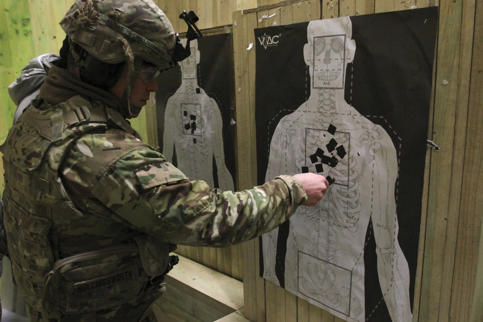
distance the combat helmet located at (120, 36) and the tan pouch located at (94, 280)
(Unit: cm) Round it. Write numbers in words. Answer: Fifty-six centimetres
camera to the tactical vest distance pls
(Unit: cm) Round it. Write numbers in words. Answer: One hundred eighteen centimetres
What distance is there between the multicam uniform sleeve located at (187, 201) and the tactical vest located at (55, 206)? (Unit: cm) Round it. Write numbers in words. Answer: Twenty-nine centimetres
